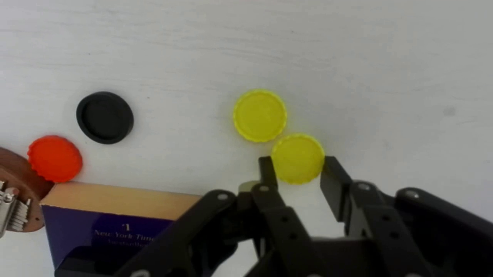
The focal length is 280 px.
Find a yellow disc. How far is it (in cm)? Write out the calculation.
Position in the image: (297, 169)
Edges: (292, 134), (306, 183)
Size in the image = √((306 − 292)² + (183 − 134)²) = 51 px
Actual size ≈ 3.0 cm
Distance from the camera = focal length × actual size / size in the image = 280 × 3.0 / 51 = 16.5 cm
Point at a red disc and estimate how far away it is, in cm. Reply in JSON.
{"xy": [55, 159], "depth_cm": 18.1}
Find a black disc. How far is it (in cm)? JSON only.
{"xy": [104, 117], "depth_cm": 16.9}
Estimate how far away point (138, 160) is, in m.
0.184
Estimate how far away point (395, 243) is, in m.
0.084
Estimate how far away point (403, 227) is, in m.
0.093
